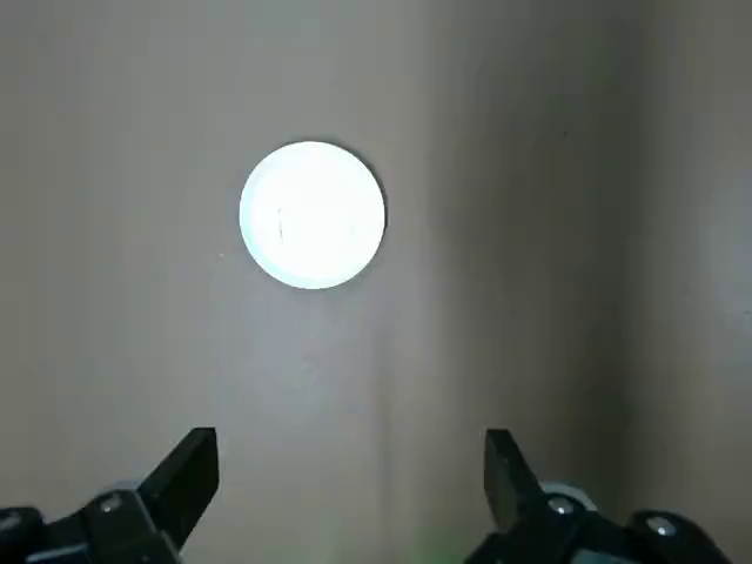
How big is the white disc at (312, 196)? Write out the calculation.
Actual span: about 18.6 cm
Endpoints: (312, 141), (312, 288)
Span in pixels = 288 - 141 = 147 px
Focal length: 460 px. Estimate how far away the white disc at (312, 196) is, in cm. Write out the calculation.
Depth = focal length * actual span / span in pixels = 460 * 18.6 / 147 = 58.2 cm
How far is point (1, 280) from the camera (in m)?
0.611
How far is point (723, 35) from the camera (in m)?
0.559
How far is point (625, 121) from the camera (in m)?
0.576
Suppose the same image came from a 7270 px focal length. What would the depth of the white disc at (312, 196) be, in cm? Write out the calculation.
Depth = focal length * actual span / span in pixels = 7270 * 18.6 / 147 = 919.9 cm
